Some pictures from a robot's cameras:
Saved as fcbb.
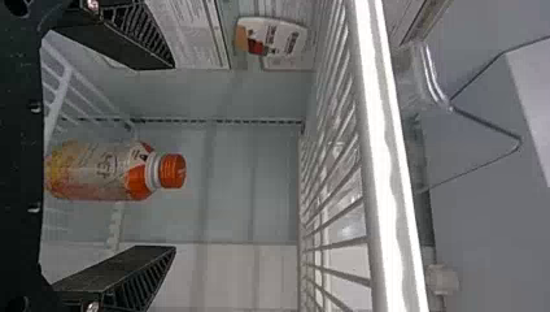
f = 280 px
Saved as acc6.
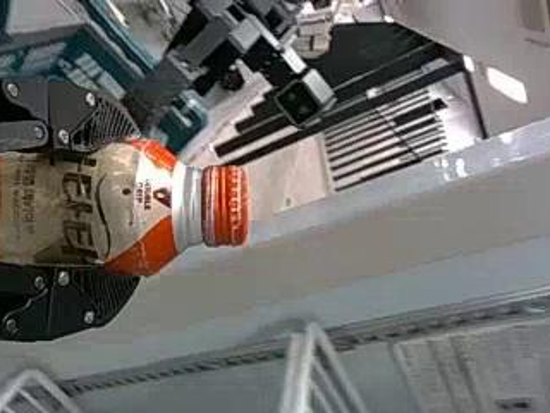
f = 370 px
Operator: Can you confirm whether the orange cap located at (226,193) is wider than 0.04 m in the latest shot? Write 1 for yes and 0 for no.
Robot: 0
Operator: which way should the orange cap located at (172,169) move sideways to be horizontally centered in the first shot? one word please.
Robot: right
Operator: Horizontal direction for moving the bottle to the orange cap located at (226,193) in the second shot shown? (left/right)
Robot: right
